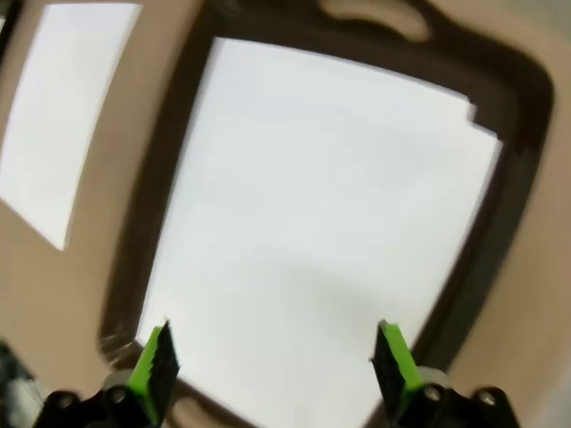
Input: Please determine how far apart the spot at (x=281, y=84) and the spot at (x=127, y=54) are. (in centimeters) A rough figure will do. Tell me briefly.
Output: roughly 18cm
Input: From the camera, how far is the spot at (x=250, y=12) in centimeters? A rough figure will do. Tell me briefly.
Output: Maybe 28cm.
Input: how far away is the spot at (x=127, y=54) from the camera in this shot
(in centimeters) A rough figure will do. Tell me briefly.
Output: Approximately 34cm.
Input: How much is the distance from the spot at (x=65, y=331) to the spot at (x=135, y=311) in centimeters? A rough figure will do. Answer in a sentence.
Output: The distance is about 14cm.
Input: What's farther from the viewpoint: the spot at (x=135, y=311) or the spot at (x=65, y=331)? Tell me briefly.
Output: Looks like the spot at (x=65, y=331).
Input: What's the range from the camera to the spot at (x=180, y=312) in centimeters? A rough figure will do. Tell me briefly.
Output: 31cm from the camera.
